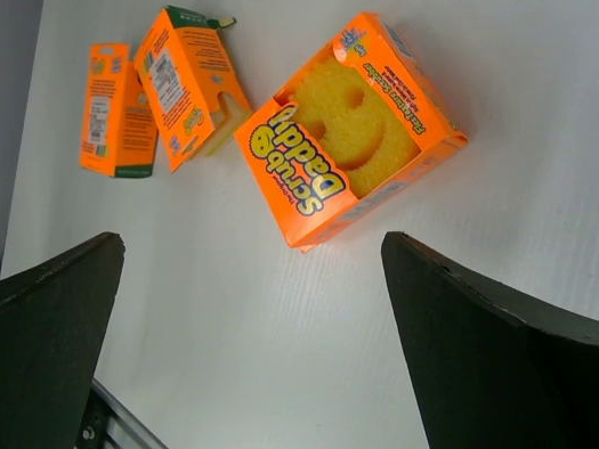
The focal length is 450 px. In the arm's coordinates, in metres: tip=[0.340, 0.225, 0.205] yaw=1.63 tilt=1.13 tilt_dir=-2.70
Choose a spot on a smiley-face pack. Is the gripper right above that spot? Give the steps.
Smiley-face pack: pixel (353, 147)
Going straight down, the gripper lands at: (426, 237)
Gap right in the image ≈ -0.034 m
Gap up in the image ≈ 0.058 m
Image right, in the arm's axes = (cos(yaw), sin(yaw)) = (cos(1.63), sin(1.63)) = (-0.059, 0.998)
Image up, in the arm's axes = (-sin(yaw), cos(yaw)) = (-0.998, -0.059)
Move = gap right * image right + gap up * image up = -0.034 * (-0.059, 0.998) + 0.058 * (-0.998, -0.059) = (-0.056, -0.037) m
Goal = tip + move = (0.340, 0.225) + (-0.056, -0.037) = (0.284, 0.188) m
Length of the move = sqrt((-0.056)^2 + (-0.037)^2) = 0.067 m
Lined up (within 0.02 m)? 0.067 >= 0.02, so no
